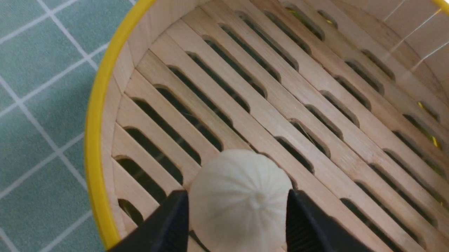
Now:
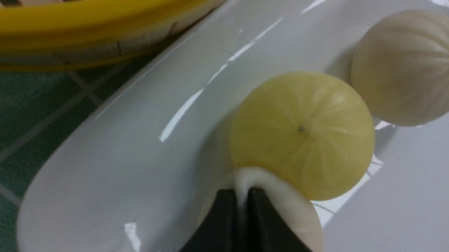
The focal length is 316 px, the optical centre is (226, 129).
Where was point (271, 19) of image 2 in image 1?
out of view
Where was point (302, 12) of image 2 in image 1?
out of view
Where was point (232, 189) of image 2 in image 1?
on the gripper
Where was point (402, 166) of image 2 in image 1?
out of view
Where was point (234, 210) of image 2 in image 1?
on the gripper
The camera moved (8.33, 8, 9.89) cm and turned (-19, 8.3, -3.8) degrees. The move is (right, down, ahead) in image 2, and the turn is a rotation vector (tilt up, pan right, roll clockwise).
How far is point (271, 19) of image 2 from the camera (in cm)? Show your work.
In image 1: out of view, so can't triangulate
Depth ≈ 13.9 cm
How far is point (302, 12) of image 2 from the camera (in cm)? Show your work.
In image 1: out of view, so can't triangulate
Depth ≈ 14.5 cm
